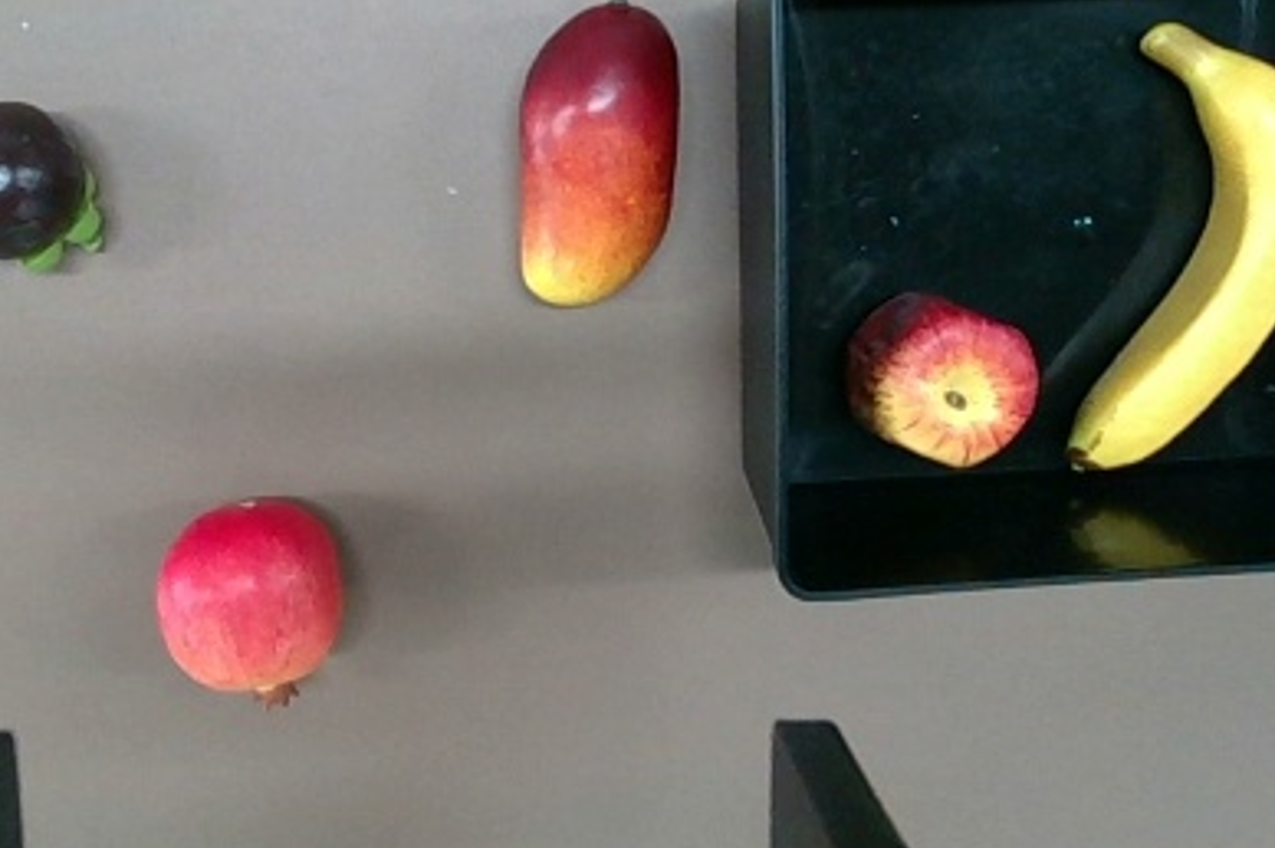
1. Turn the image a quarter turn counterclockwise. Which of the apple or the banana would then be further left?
the banana
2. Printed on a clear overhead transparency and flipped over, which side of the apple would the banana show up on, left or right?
left
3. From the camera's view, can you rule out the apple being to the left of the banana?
no
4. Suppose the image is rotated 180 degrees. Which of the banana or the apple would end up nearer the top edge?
the apple
